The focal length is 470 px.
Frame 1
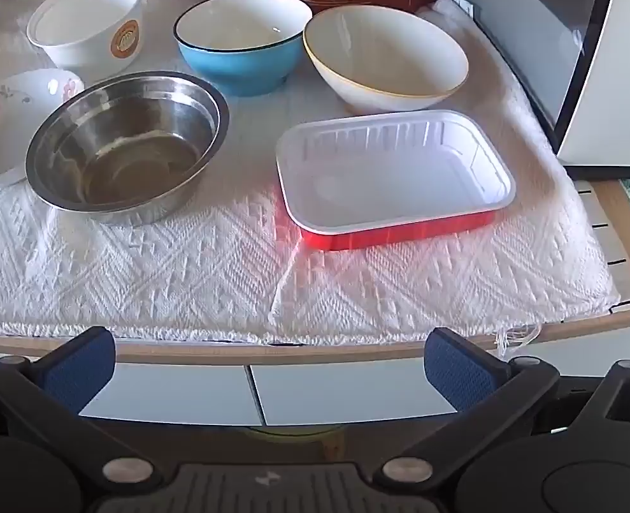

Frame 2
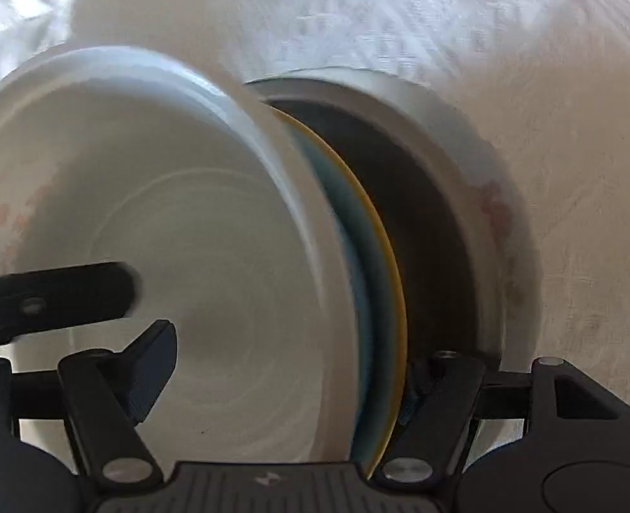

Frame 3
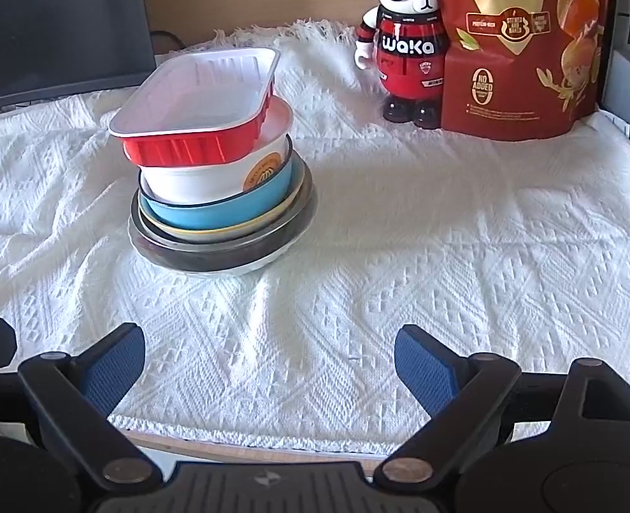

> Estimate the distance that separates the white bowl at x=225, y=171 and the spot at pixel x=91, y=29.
15.2 inches
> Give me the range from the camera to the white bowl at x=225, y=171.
13.9 inches
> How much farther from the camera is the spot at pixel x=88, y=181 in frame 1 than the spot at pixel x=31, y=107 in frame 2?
11.0 inches
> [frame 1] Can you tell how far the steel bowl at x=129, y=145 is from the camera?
16.1 inches
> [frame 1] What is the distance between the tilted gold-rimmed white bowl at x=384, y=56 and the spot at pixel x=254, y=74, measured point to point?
5.1 inches
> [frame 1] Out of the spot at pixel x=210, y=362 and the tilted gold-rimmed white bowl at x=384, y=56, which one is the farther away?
the tilted gold-rimmed white bowl at x=384, y=56
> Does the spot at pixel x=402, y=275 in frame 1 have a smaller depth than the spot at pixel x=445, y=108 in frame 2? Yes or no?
no
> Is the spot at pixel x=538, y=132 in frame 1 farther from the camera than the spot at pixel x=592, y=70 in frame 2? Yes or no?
yes
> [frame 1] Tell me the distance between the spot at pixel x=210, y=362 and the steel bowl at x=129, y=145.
9.0 inches
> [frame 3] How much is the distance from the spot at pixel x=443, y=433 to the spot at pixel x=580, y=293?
15.2 inches
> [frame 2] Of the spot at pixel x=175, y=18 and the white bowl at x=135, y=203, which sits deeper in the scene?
the spot at pixel x=175, y=18
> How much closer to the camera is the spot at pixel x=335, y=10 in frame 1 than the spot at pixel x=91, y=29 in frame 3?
4.7 inches
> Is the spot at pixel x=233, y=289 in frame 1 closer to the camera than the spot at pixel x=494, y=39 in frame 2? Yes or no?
no
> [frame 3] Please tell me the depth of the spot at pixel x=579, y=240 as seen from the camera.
17.0 inches
